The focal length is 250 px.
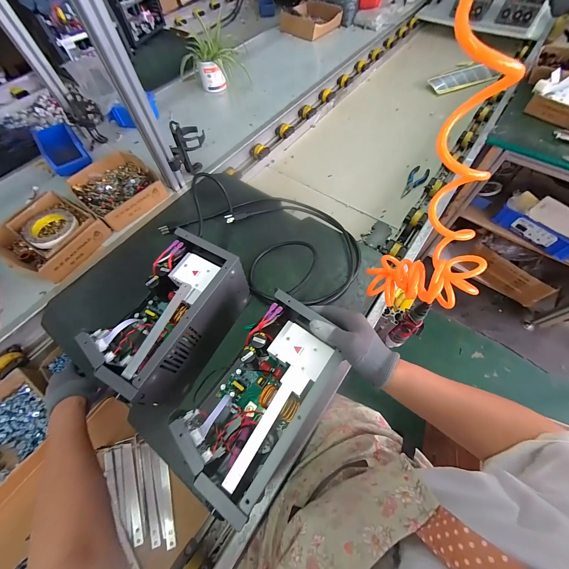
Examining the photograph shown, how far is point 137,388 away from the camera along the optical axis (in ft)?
1.07

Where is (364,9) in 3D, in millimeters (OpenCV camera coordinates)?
(376, -1299, 1185)

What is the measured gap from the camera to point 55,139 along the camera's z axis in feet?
2.39

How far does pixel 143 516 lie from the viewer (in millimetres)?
446

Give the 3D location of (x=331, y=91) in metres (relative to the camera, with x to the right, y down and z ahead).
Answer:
(0.193, -0.785, 1.021)

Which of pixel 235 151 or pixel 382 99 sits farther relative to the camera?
pixel 382 99

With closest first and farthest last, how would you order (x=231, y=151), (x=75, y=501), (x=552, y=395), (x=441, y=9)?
(x=75, y=501) → (x=231, y=151) → (x=552, y=395) → (x=441, y=9)

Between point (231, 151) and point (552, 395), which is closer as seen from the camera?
point (231, 151)

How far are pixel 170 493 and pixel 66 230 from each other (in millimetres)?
612

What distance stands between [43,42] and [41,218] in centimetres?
80.8

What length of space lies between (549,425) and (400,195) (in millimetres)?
673

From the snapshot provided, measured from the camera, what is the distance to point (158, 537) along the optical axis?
1.418 ft

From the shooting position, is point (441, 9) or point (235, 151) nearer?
point (235, 151)

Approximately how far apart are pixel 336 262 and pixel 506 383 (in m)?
1.17

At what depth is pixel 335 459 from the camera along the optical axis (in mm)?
432

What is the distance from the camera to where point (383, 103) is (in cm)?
105.2

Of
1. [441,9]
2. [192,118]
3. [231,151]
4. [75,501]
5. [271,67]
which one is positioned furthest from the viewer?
[441,9]

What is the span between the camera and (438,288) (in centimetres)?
35.3

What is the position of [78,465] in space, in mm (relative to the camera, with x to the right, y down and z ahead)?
(-259, 227, 315)

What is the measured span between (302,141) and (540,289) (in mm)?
1184

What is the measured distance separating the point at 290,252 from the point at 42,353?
1.979ft

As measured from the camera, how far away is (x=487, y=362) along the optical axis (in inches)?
46.64

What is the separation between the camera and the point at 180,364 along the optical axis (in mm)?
404
